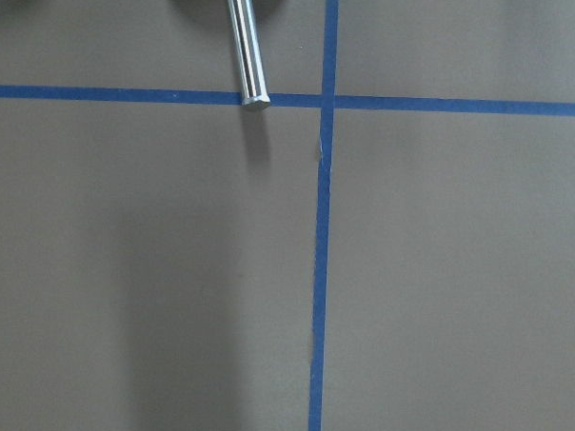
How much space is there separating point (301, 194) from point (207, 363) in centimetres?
15.3

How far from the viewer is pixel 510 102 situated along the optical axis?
34.2 centimetres

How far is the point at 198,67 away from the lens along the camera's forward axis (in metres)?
0.341

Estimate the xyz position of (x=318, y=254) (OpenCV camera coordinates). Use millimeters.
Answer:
(24, 31, 345)

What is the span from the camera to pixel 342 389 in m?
0.348

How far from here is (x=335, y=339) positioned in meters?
0.347

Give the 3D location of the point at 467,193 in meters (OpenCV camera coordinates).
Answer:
(0.141, -0.017, 0.344)

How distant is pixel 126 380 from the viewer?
0.348 meters

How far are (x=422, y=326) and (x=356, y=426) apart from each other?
0.310ft

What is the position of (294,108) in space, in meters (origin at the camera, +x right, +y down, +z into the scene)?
(0.006, -0.083, 0.342)

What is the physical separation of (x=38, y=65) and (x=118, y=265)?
0.168 meters

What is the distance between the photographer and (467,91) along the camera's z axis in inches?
13.44

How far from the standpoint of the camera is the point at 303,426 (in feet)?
1.144

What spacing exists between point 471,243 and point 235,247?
0.606ft

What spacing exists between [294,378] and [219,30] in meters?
0.278

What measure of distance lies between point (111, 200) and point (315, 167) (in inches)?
6.34

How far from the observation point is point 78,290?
34.6 centimetres

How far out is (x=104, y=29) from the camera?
340 mm
